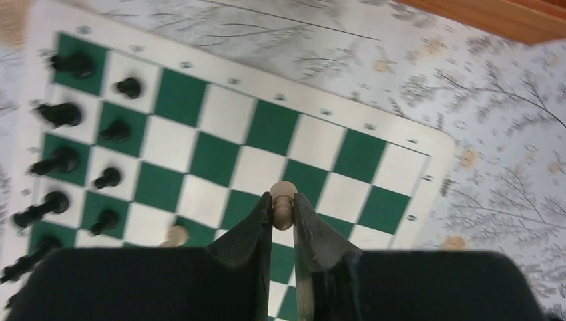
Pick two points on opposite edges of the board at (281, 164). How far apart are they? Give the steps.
Actual size ≈ 33.6 cm
Edge pixels: (19, 133), (440, 184)
Size in the image = √((440 − 19)² + (184 − 133)²) = 424 px
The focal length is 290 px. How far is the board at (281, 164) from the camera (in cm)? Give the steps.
Distance from the camera = focal length × actual size / size in the image = 290 × 33.6 / 424 = 23.0 cm
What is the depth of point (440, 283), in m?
0.031
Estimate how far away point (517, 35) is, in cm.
20.6
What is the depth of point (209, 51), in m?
0.210
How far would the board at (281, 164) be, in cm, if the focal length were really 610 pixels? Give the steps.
Distance from the camera = focal length × actual size / size in the image = 610 × 33.6 / 424 = 48.3 cm
